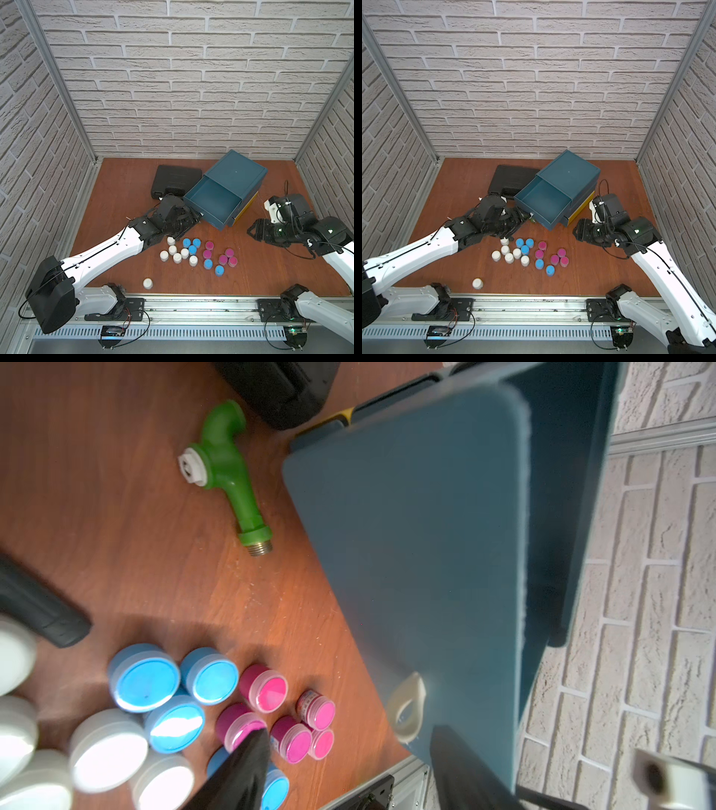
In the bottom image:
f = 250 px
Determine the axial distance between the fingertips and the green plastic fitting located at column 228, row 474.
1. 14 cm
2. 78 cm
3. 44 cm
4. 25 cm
1. 14 cm
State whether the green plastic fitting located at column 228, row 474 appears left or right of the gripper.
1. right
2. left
2. left
